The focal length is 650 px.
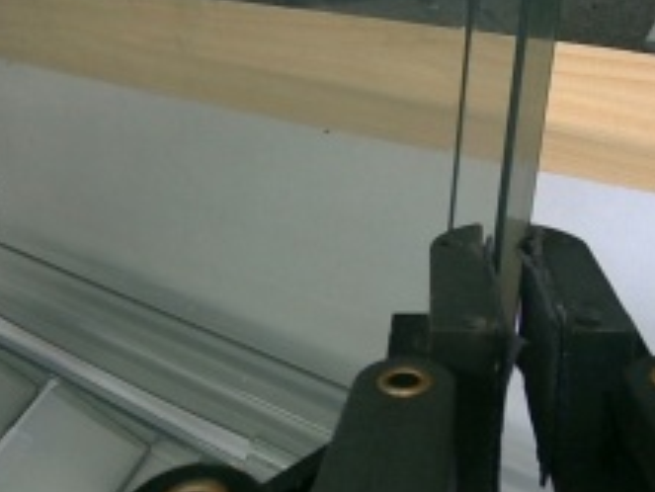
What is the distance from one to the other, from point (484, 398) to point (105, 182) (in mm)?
120

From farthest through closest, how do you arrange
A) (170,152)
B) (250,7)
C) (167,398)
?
(167,398)
(170,152)
(250,7)

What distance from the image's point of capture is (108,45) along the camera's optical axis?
0.483 feet

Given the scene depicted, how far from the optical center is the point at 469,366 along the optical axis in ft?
0.245

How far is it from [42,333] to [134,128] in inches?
2.76

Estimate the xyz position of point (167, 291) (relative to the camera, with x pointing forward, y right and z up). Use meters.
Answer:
(0.167, -0.038, -0.011)

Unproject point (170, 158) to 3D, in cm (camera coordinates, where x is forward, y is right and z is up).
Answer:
(14.7, -3.3, 1.9)

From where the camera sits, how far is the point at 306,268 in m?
0.133

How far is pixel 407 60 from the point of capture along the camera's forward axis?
9.8 cm

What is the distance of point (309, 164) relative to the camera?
0.122 metres

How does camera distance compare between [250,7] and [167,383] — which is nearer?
[250,7]

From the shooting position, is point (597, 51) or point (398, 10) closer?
point (398, 10)

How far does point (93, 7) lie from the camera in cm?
14.6

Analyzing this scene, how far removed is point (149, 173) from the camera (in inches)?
6.06

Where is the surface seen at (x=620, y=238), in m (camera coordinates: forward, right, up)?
(0.180, 0.087, 0.002)

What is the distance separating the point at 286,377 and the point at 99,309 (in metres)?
0.062

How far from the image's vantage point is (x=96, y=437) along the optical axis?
0.184 m

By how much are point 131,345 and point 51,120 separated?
5.9 cm

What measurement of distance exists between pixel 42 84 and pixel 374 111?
98 millimetres

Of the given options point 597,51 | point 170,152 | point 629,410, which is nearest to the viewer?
point 629,410

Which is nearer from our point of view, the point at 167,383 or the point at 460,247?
the point at 460,247

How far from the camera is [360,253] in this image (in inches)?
4.80
